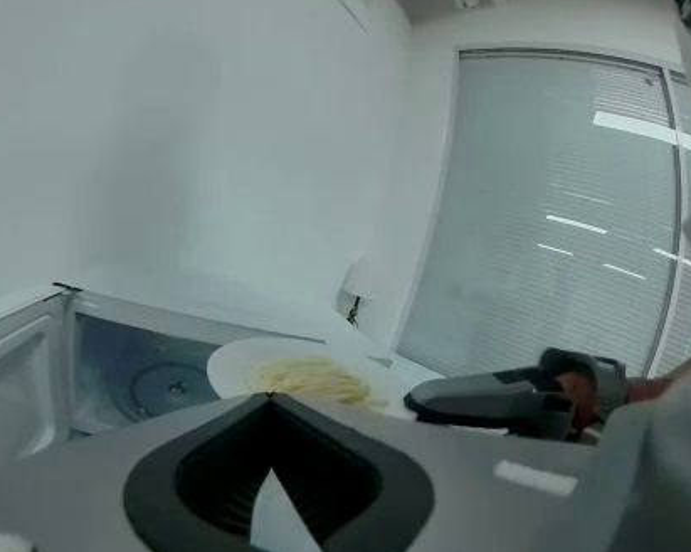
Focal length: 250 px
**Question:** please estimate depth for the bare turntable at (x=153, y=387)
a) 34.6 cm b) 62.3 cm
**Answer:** a)

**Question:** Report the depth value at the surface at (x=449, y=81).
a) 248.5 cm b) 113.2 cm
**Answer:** b)

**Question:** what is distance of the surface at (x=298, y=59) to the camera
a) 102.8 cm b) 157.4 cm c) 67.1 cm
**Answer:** c)

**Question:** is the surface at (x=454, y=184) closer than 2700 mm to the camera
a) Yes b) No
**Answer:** a)

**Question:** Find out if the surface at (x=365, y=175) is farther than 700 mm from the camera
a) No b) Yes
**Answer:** b)

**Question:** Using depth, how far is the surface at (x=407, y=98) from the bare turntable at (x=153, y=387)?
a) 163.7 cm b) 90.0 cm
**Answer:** a)

